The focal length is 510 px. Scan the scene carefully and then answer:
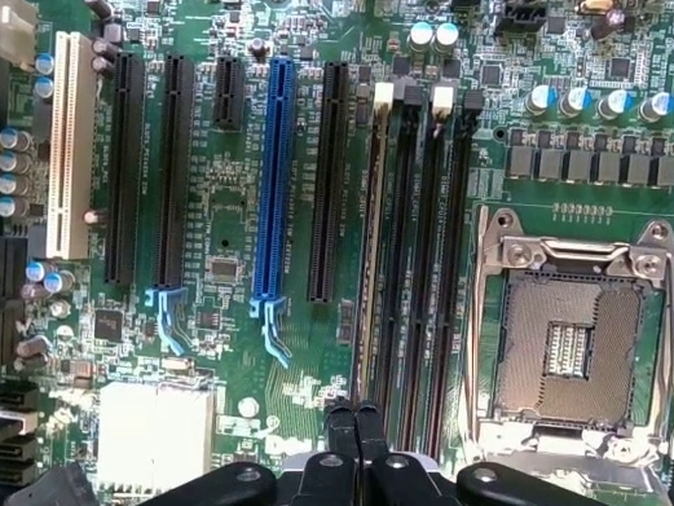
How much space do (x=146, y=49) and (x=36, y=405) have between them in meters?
0.15

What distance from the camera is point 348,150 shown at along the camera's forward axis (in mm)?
199

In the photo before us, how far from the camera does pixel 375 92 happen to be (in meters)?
0.18

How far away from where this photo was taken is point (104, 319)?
0.20 metres

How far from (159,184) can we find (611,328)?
0.592ft

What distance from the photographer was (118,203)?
0.20 metres

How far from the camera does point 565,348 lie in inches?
7.65

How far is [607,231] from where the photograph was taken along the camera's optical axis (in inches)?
7.66

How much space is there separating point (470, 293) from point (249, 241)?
88 millimetres

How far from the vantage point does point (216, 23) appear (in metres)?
0.20

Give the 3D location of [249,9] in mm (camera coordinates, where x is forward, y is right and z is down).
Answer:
(200, -34, -95)

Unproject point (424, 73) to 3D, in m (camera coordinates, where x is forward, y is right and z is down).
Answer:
(0.197, 0.033, -0.068)

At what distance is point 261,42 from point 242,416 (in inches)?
5.80

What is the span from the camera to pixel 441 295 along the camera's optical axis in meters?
0.20

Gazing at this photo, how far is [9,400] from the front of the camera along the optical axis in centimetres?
20.0

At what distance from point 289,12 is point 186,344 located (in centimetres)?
13.7

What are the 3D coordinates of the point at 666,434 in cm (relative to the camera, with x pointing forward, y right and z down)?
(19.2, 12.4, 6.8)

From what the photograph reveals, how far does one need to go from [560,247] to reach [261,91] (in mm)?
128
